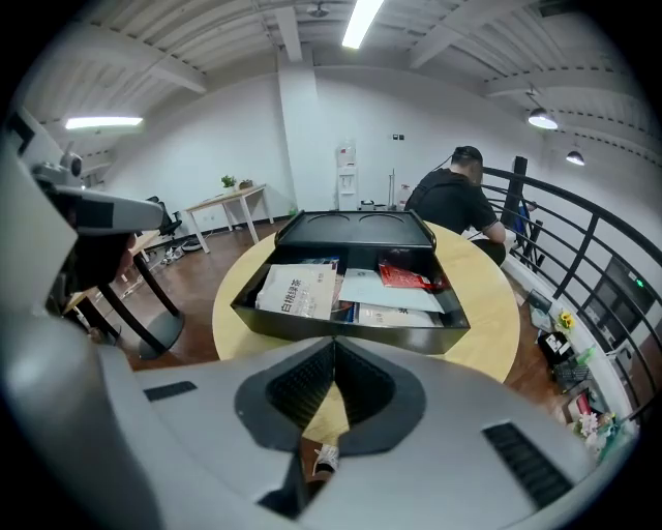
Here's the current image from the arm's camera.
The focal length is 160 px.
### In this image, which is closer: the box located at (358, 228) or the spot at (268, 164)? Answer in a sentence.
The nearer one is the box located at (358, 228).

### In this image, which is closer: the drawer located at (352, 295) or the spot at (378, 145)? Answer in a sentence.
The nearer one is the drawer located at (352, 295).

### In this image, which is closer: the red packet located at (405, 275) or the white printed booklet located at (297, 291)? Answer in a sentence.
The nearer one is the white printed booklet.

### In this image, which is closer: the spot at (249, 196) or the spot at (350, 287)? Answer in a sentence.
The nearer one is the spot at (350, 287).

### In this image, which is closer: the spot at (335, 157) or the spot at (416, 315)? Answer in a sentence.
The nearer one is the spot at (416, 315).

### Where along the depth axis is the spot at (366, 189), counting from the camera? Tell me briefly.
258 cm from the camera.

